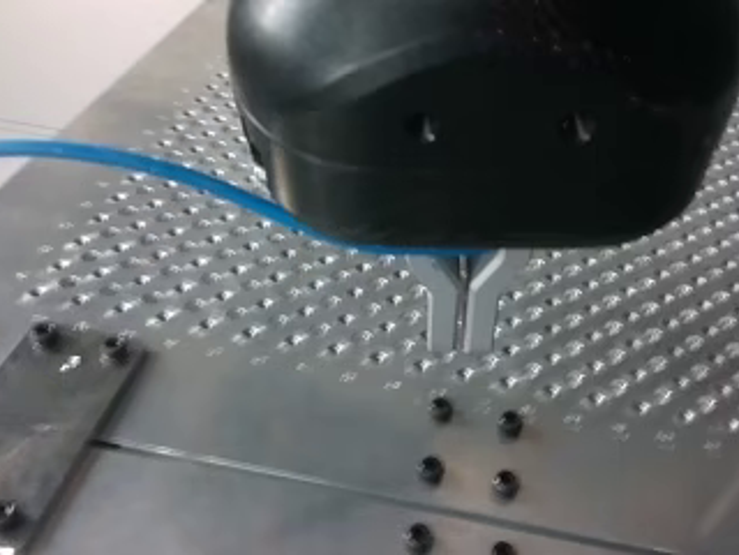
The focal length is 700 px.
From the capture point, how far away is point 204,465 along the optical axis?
27.2 cm

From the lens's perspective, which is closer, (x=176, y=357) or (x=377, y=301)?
(x=176, y=357)

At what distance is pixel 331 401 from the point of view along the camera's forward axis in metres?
0.299

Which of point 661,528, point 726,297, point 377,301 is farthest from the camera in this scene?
point 726,297

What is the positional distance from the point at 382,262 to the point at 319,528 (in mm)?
155

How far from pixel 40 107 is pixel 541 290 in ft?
5.376

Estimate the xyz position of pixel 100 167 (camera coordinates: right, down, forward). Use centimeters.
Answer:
(-15.4, -6.3, 41.7)

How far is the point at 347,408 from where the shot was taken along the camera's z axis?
29.7 centimetres

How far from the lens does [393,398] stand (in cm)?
30.2

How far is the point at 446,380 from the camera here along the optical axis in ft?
1.027

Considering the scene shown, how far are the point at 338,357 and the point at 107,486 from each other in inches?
4.22

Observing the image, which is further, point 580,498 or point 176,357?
point 176,357

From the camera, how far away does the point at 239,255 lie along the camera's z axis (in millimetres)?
368

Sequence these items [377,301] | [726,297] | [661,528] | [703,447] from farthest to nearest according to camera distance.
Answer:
1. [726,297]
2. [377,301]
3. [703,447]
4. [661,528]

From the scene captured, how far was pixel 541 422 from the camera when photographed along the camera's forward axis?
29.9 cm

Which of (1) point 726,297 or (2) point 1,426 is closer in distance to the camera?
(2) point 1,426

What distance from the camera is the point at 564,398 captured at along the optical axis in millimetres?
309

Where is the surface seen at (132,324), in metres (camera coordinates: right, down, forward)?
(-0.107, 0.022, 0.325)

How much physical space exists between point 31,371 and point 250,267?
0.111m

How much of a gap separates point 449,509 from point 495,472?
0.026 meters

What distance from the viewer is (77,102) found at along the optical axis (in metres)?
1.675

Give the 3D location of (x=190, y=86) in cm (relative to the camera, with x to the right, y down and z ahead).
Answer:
(-12.4, -13.2, 50.0)

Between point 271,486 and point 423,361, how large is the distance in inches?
3.60
